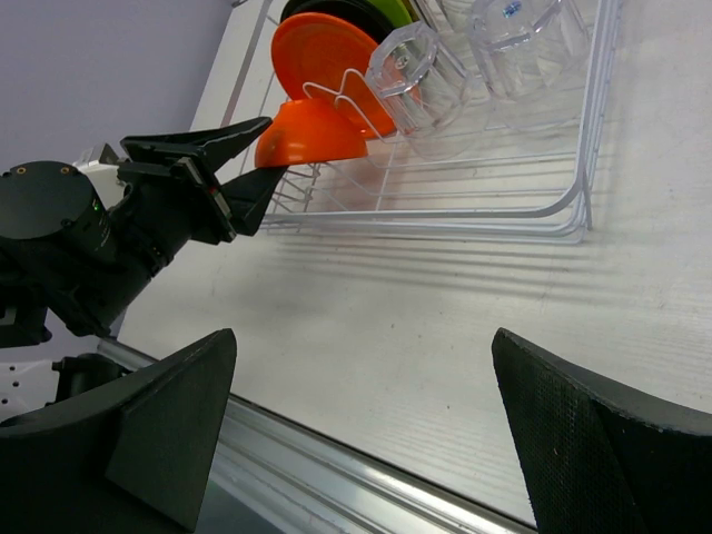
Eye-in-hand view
The dish rack at pixel <517, 186>: which way does the orange plate at pixel <315, 45> have to move to get there, right or left?
right
To be placed on the black plate at pixel <374, 28>, does the orange bowl at pixel <309, 132> have to go down or up in the frame?
up
I'm trying to figure out the layout here. Is the orange bowl at pixel <309, 132> on the left or the right of the dish rack at pixel <517, 186> in the photo?
left
Answer right or left: where is the dish rack at pixel <517, 186> relative to the black plate at pixel <374, 28> in the photo?
right
I need the image direction: is the orange plate at pixel <315, 45> up or down from the orange bowl at pixel <309, 132> in this shot?
up
